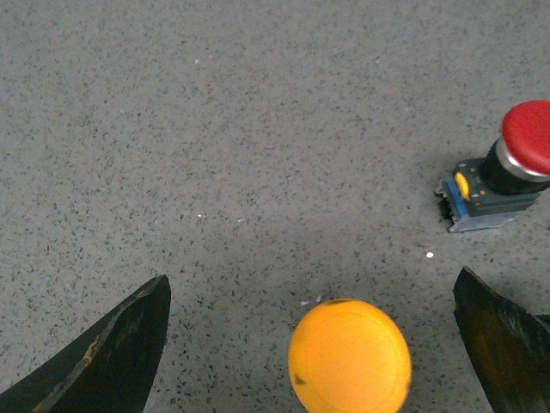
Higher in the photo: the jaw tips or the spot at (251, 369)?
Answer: The jaw tips.
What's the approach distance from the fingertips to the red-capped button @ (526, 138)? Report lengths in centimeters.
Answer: Around 5.9 centimeters.
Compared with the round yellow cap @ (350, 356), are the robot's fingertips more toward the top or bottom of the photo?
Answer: Top.
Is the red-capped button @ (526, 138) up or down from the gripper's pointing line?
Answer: Up.
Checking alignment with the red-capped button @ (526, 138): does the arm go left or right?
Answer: Right.
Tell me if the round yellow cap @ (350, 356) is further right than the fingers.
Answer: Yes.
